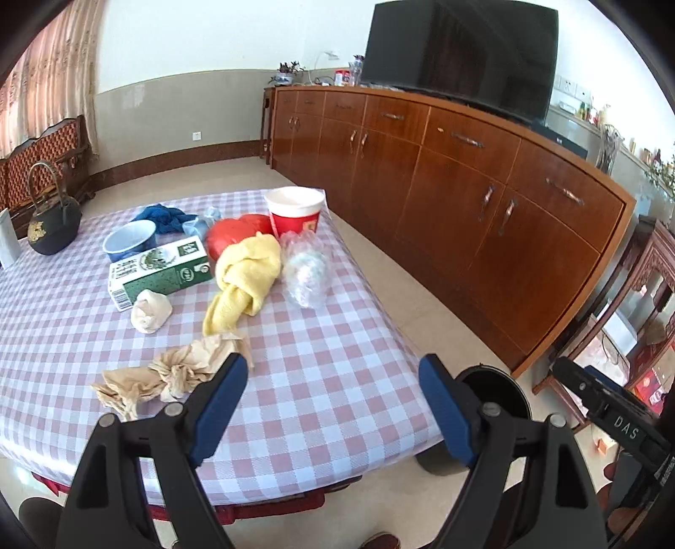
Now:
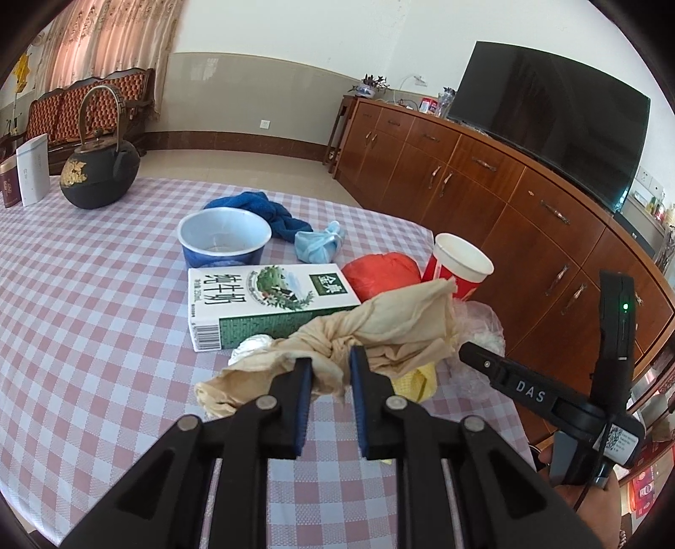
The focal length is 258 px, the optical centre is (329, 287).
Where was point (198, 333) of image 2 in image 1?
[115, 297]
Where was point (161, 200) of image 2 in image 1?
[101, 231]
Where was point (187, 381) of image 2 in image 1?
[115, 328]
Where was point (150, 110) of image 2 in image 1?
[89, 154]
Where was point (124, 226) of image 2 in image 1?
[78, 257]
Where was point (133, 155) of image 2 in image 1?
[74, 205]
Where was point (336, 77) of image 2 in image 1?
[255, 73]
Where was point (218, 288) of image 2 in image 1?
[123, 269]
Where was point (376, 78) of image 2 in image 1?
[290, 64]
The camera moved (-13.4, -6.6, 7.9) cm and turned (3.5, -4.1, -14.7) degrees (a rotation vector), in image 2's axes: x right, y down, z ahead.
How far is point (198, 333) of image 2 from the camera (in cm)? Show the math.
Match in image 1: (115, 297)
Lens distortion: too large to triangulate
Depth by eye ~ 15.3 cm
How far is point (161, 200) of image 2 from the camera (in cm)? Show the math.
Match in image 1: (101, 231)
Lens distortion: too large to triangulate
Depth by eye ~ 31.5 cm
